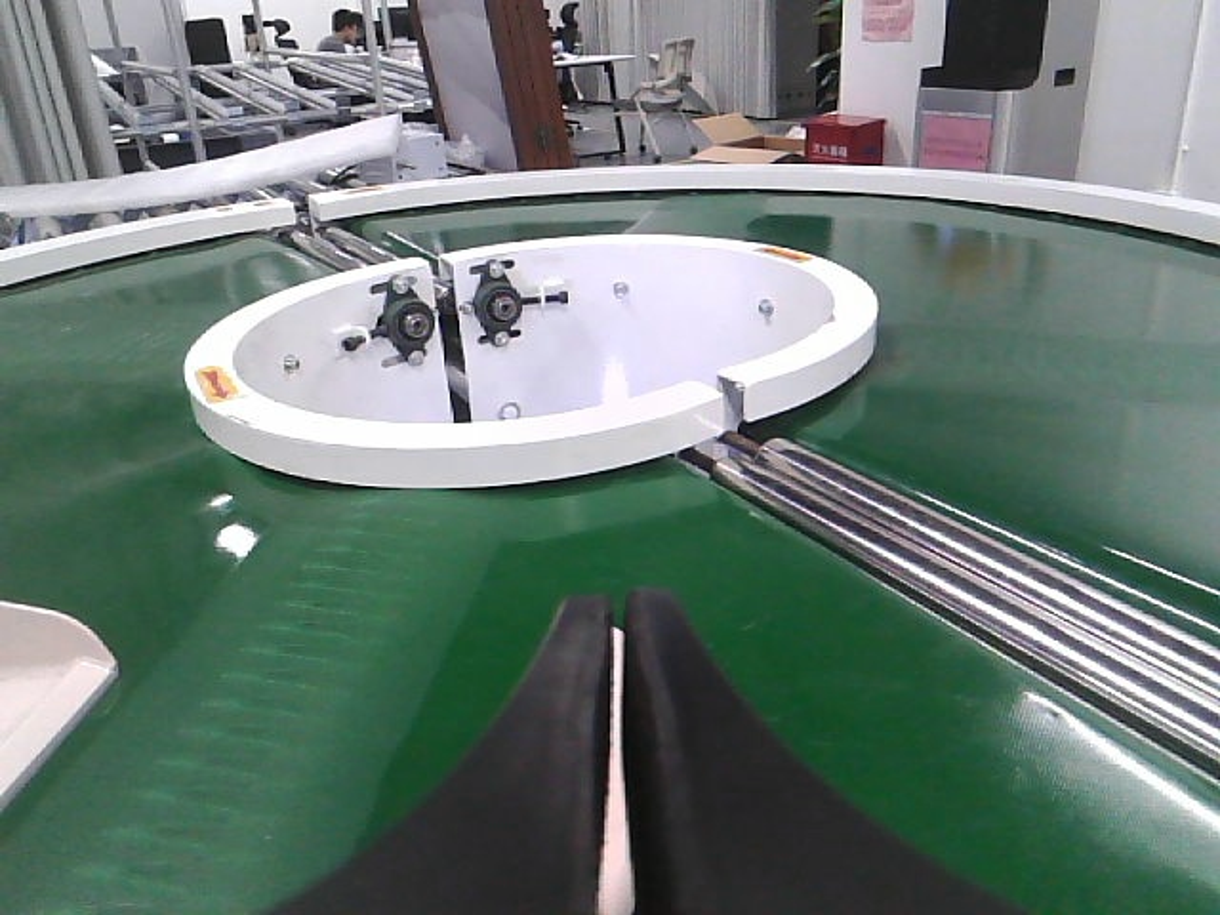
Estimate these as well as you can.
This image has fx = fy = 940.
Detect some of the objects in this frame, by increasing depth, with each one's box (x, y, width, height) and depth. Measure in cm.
- metal rail: [703, 435, 517, 339], 44.7 cm
- white plastic part: [0, 602, 118, 208], 49.4 cm
- white plastic part: [185, 236, 692, 252], 116.3 cm
- white plastic part: [0, 200, 295, 88], 130.5 cm
- white plastic part: [0, 114, 402, 103], 191.2 cm

